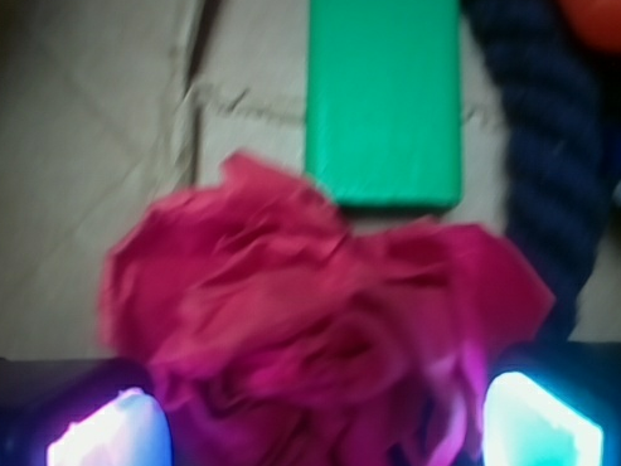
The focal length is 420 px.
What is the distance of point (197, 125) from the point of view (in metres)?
0.095

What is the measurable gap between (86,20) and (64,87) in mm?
17

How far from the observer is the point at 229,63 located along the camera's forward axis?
9.6 cm

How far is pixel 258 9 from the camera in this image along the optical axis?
9.6 centimetres

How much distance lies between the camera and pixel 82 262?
95mm

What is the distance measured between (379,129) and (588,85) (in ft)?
0.132

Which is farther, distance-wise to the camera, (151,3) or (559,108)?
(151,3)

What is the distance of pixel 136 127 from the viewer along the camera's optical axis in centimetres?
9.6

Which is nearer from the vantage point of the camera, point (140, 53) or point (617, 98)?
point (617, 98)

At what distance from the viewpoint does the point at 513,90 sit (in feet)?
0.275

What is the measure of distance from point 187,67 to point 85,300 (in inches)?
2.29

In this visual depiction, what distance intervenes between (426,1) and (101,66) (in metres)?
0.075

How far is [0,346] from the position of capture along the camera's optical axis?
0.095 m

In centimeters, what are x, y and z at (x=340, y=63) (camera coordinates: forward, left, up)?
(8.1, -0.6, 3.3)

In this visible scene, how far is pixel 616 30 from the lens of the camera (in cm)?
6.6

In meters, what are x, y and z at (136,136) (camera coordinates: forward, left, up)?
(0.096, 0.040, 0.022)

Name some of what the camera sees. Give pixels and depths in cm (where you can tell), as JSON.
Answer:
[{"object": "red paper", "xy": [313, 346]}, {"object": "green block", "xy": [384, 71], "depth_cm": 8.0}]
